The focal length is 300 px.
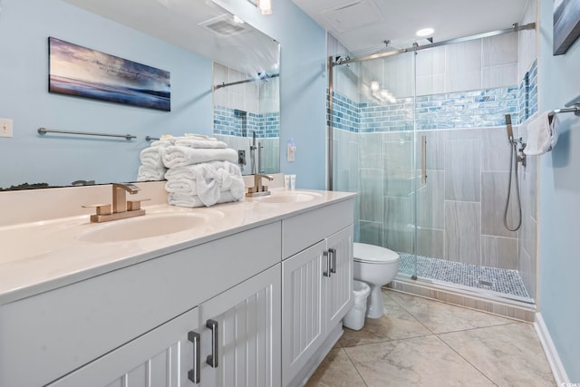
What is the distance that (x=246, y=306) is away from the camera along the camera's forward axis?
0.97 metres

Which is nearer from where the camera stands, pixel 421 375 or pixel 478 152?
pixel 421 375

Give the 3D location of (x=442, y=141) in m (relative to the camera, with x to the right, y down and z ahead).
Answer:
(1.51, -0.51, 2.99)

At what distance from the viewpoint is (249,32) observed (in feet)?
5.98

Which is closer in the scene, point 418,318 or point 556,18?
point 556,18

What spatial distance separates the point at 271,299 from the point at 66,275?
0.69 metres

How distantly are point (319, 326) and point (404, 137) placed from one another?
1.85 m

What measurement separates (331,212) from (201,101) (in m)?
0.85

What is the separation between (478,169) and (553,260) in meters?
1.43

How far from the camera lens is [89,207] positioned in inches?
37.7

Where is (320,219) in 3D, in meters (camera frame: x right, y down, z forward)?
(0.14, 0.12, 1.44)

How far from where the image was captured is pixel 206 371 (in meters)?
0.82

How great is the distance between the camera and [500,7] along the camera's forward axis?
7.43ft

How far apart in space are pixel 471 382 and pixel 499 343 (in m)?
0.46

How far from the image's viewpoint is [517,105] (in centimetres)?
266

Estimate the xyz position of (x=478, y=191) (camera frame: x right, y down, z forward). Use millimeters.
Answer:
(1789, -17, 2867)

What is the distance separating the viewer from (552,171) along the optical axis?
1609 millimetres

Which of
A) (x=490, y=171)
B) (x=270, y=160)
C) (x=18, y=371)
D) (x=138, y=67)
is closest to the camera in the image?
(x=18, y=371)

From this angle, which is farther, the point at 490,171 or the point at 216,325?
the point at 490,171

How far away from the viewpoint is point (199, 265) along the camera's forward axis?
789 millimetres

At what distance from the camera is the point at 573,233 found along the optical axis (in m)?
1.30

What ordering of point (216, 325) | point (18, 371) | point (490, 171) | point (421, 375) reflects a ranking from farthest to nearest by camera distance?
1. point (490, 171)
2. point (421, 375)
3. point (216, 325)
4. point (18, 371)

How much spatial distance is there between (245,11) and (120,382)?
1867mm
